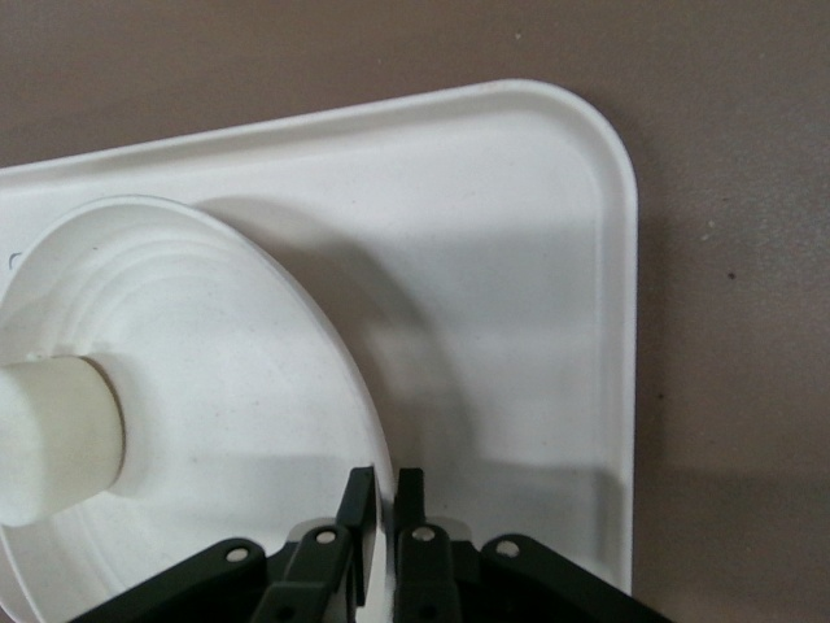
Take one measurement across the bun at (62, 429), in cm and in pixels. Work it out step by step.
Real size ~ 6.1 cm
Endpoints: (62, 356), (62, 509)
Apparent size = 509 - 356 = 153 px
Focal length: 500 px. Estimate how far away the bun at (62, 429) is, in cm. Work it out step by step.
Distance = focal length * real size / apparent size = 500 * 6.1 / 153 = 19.9 cm
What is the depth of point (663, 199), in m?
0.131
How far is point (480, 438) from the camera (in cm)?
15.4
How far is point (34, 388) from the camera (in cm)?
19.1
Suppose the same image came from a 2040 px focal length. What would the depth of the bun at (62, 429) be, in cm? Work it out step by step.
Distance = focal length * real size / apparent size = 2040 * 6.1 / 153 = 81.3 cm
